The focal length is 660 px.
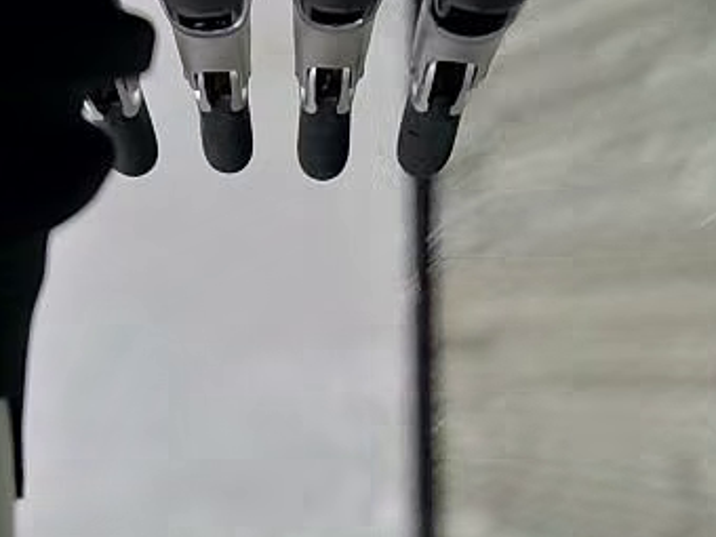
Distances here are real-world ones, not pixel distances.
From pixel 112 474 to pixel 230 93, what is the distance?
46.2 centimetres

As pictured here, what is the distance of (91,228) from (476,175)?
1.611 feet

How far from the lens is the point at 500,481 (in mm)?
783

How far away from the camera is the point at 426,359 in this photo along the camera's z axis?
83.3 centimetres

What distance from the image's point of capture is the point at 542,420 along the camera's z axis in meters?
0.761

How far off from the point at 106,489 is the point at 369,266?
0.390 metres

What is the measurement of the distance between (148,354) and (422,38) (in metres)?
0.493

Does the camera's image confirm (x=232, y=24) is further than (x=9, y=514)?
Yes

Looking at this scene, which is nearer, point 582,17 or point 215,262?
point 215,262

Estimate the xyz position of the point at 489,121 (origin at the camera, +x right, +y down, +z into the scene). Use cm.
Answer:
(15.6, -17.7, 85.4)

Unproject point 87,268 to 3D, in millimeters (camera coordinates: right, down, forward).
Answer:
(-227, -1, 535)

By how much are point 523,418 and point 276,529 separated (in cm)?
31.2

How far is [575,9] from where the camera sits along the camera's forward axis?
0.799 meters

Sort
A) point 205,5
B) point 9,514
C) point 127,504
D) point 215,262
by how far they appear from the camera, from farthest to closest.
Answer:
point 215,262
point 127,504
point 205,5
point 9,514

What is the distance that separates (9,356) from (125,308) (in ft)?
1.689

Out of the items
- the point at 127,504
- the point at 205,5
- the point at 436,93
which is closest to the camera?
the point at 205,5

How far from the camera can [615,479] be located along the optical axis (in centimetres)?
69.8

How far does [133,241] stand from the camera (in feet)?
1.863

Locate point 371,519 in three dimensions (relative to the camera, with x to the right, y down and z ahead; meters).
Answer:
(0.015, 0.283, 0.736)

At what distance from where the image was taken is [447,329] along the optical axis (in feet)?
2.821

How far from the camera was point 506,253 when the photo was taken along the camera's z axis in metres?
0.818

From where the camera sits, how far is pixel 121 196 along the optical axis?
0.565m

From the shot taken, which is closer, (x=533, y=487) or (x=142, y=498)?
(x=142, y=498)
